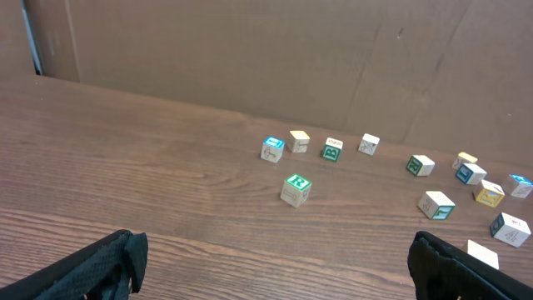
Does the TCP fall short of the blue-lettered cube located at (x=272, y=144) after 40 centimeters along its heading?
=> no
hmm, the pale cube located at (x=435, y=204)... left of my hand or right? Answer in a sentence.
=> To center on the pale cube located at (x=435, y=204), the arm must translate right.
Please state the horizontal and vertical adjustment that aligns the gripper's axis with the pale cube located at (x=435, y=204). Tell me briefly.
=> Go 24.6 centimeters to the right and 16.9 centimeters down.
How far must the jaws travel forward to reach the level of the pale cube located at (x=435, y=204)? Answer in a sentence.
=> Ignoring sideways offset, the pale cube located at (x=435, y=204) is ahead of the fingertips along the approach axis by 24.7 centimeters.
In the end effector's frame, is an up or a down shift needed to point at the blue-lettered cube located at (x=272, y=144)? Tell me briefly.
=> Move down.
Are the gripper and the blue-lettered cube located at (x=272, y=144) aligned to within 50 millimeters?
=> no
